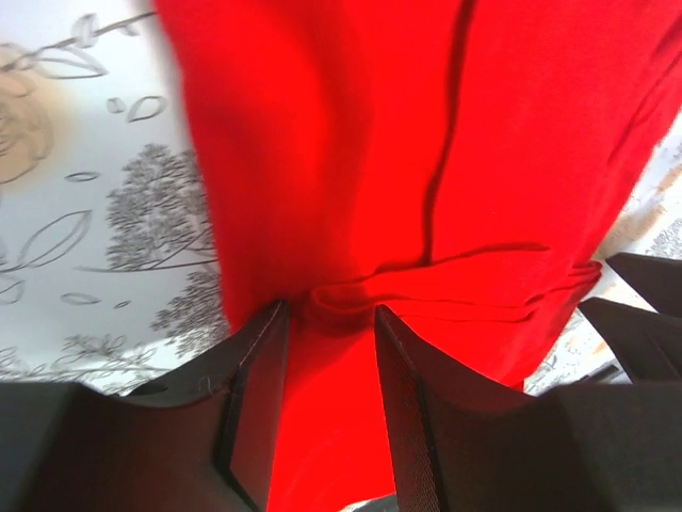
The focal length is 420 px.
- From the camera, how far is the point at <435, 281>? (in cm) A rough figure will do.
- 17 cm.
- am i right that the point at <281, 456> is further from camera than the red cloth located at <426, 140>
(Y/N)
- Y.
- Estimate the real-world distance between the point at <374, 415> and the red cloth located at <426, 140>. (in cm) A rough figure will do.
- 14 cm.
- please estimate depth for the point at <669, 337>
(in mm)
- 231 mm.
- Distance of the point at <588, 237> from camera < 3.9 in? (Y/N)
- N.
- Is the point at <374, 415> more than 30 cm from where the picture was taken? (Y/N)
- N.
